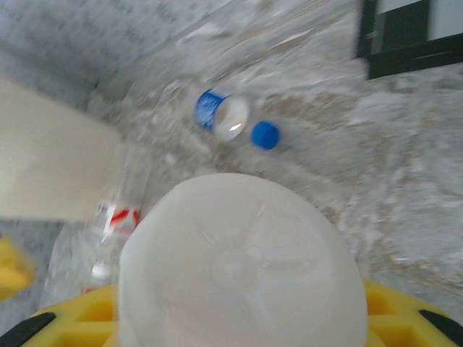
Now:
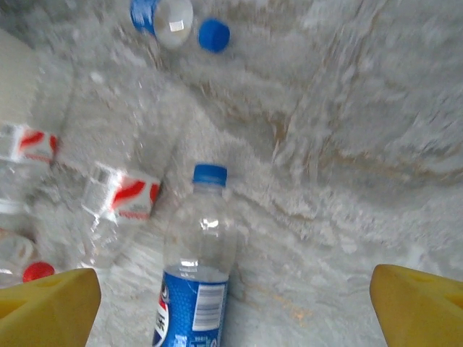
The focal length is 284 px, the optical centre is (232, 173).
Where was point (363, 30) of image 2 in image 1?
[412, 130]
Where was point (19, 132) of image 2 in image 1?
[111, 211]
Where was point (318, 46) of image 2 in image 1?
[366, 144]
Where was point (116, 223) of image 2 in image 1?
hidden
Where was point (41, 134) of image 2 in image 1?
[126, 211]
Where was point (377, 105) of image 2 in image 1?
[432, 211]
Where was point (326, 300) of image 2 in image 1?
out of view
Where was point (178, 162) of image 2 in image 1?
hidden
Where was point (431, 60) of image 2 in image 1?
out of view
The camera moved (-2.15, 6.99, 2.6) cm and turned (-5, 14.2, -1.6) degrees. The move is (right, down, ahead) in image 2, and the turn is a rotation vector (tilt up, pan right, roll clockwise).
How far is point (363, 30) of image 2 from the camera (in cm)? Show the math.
In image 1: (412, 130)
Lens distortion: small
Without the rotation = (412, 130) rotated by (5, -14.2, 1.6) degrees = (328, 114)
Shift in y = 114 - 30 = 84 px
Pixels from centre = 114 - 173 = -59 px
Depth = (focal length * move down - pixels from centre * move ahead) / shift = (284 * 6.99 - (-59) * 2.6) / 84 = (1985.16 - (-153.4)) / 84 = 2138.56 / 84 = 25.5 cm
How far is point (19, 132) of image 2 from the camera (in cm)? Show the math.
In image 1: (111, 211)
Lens distortion: small
Without the rotation = (111, 211) rotated by (5, -14.2, 1.6) degrees = (16, 185)
Shift in y = 185 - 132 = 53 px
Pixels from centre = 185 - 173 = 12 px
Depth = (focal length * move down - pixels from centre * move ahead) / shift = (284 * 6.99 - 12 * 2.6) / 53 = (1985.16 - 31.2) / 53 = 1953.96 / 53 = 36.9 cm
